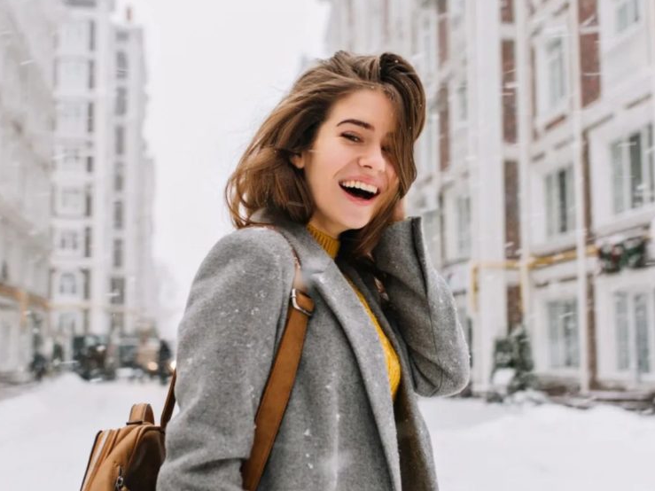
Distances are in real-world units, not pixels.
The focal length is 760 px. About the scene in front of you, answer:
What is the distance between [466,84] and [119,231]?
170ft

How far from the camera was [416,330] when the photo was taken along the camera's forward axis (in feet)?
5.54

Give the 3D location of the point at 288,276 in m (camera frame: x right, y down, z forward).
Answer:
(-0.07, 0.06, 1.38)

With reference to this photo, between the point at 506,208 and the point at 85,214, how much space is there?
4985 centimetres

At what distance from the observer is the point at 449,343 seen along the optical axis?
1676mm

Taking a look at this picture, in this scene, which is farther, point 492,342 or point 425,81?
point 425,81

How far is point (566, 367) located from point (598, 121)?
500 centimetres

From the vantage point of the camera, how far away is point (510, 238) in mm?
17575

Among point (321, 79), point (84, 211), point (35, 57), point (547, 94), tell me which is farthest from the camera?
point (84, 211)

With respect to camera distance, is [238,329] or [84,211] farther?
[84,211]

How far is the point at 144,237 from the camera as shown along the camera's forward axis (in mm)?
76739

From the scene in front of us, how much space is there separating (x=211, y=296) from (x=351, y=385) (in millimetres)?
308

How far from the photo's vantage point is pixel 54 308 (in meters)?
60.3

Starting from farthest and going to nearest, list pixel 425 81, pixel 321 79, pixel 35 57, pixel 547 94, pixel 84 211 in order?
pixel 84 211 → pixel 35 57 → pixel 425 81 → pixel 547 94 → pixel 321 79

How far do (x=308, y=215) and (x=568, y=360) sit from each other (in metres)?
14.9

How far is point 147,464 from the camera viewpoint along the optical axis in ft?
4.65

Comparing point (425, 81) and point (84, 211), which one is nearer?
point (425, 81)

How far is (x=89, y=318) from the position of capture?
2357 inches

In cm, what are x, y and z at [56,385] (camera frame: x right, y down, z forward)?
(-891, 459, 2507)

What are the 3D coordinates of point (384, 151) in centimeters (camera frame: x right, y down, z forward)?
(12, -20, 164)

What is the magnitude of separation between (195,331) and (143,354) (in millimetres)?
28378

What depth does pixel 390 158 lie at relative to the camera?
5.40 feet

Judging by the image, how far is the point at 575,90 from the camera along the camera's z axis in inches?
566
